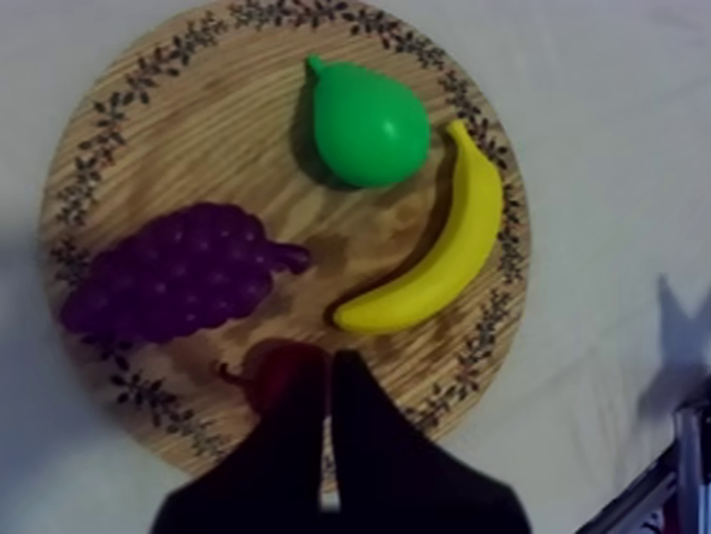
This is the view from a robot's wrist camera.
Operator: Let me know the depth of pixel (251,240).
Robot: The depth at pixel (251,240) is 0.289m.
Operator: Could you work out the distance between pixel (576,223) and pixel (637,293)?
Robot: The real-world distance between pixel (576,223) and pixel (637,293) is approximately 0.101m.
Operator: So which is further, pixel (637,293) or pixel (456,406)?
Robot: Of the two, pixel (637,293) and pixel (456,406), the farther is pixel (637,293).
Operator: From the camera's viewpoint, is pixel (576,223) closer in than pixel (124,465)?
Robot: No
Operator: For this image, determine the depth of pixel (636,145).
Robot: Pixel (636,145) is at a depth of 0.476m.
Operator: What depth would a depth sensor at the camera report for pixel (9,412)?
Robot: The z-distance from the camera to pixel (9,412) is 0.275m.
